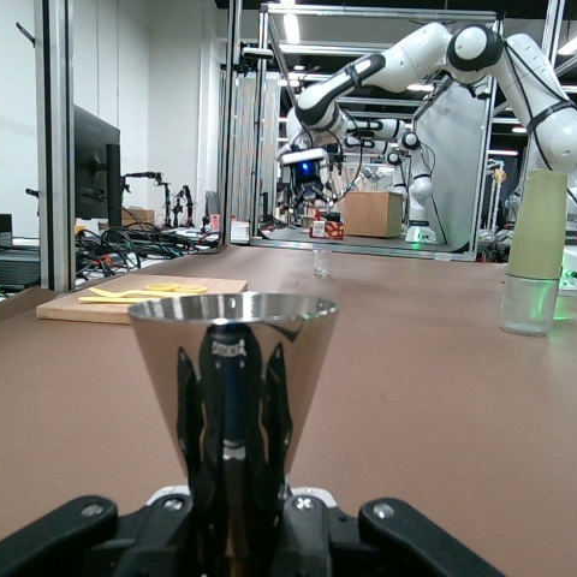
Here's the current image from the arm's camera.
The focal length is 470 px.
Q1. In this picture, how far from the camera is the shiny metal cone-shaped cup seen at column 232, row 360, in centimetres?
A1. approximately 9.5 cm

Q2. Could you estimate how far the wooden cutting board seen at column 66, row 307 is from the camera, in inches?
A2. approximately 23.9 in

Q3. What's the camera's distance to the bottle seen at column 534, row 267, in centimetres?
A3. approximately 65.5 cm

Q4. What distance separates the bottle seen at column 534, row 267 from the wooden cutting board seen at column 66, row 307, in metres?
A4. approximately 0.643 m

